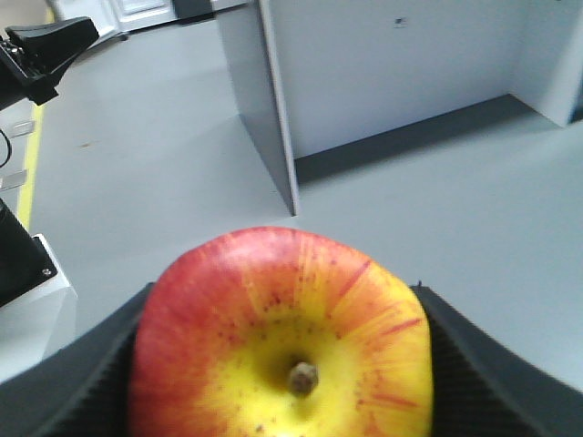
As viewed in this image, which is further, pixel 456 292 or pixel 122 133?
pixel 122 133

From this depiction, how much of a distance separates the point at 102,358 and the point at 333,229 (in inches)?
58.95

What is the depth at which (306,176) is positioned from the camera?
1.805 meters

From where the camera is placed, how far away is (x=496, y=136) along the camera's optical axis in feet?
6.015

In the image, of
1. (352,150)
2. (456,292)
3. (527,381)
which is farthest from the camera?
(352,150)

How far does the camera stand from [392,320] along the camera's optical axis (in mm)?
92

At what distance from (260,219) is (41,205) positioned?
0.947 m

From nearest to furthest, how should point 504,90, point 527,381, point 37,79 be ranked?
point 527,381 → point 37,79 → point 504,90

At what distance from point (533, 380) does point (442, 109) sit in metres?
2.073

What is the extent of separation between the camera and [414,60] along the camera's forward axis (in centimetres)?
178.8

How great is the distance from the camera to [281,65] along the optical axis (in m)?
1.593

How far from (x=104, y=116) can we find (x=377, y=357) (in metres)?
2.510

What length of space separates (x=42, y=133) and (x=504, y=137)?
216.9cm

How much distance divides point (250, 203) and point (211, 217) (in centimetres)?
15.6

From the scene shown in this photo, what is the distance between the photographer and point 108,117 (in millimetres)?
2324

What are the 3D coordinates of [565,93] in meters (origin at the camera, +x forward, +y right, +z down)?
(1.799, 1.085, -0.440)

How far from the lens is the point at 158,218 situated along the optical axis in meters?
1.723

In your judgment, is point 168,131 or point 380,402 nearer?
point 380,402

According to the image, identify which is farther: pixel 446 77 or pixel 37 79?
pixel 446 77

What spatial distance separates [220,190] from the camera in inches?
70.59

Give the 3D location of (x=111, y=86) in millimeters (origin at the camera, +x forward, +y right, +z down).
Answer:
(2576, -1025, -668)

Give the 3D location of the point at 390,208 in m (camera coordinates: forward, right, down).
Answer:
(1.612, 0.354, 0.018)

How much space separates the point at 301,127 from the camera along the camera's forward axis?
179.9 cm
